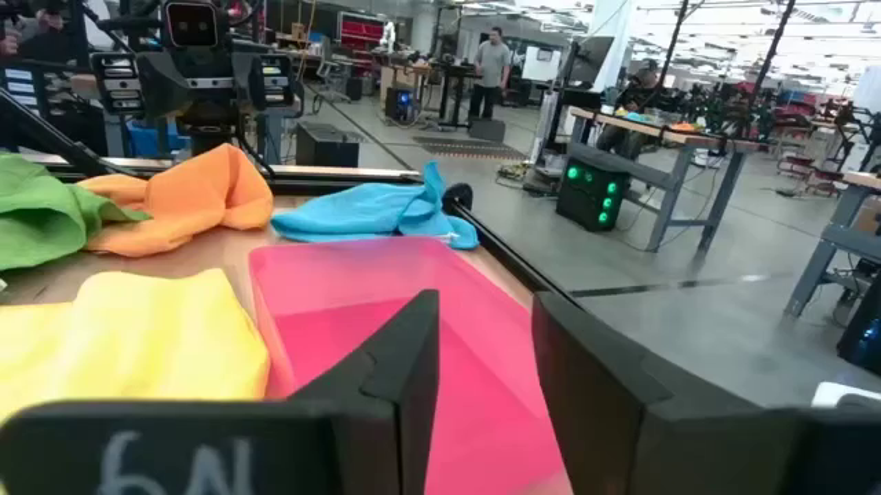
Q: fingers to the yellow towel at <154, 337> how far
A: 35.0cm.
